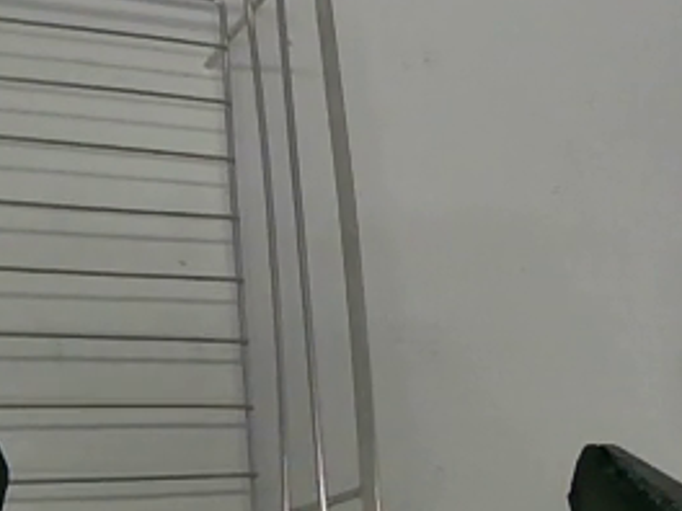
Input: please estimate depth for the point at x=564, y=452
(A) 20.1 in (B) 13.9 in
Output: (A)
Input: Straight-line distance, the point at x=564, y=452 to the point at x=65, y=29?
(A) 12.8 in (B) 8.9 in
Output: (A)
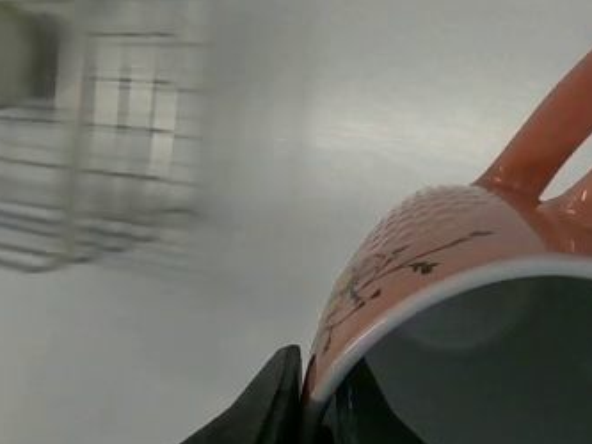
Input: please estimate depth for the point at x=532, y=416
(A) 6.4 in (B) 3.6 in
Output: (A)
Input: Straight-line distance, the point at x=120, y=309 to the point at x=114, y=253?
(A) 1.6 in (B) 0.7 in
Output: (A)
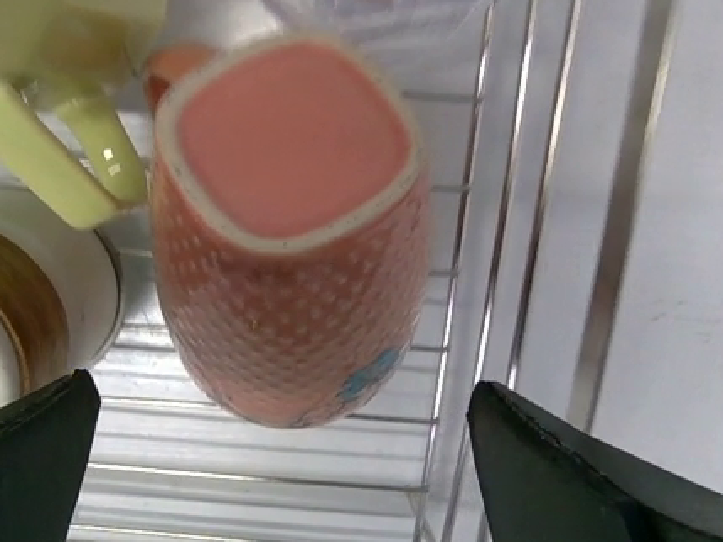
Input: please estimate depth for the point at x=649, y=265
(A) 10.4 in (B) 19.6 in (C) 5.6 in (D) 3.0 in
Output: (A)
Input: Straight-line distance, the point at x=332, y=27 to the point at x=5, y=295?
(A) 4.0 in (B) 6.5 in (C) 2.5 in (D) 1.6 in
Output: (A)
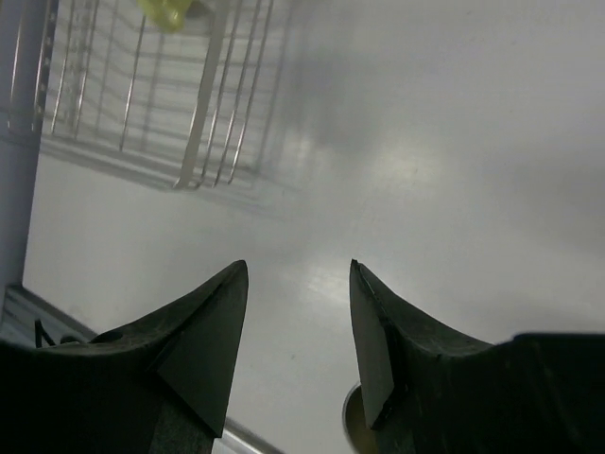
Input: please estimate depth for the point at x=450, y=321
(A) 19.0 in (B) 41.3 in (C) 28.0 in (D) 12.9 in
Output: (D)
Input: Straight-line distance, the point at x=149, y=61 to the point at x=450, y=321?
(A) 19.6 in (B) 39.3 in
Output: (A)
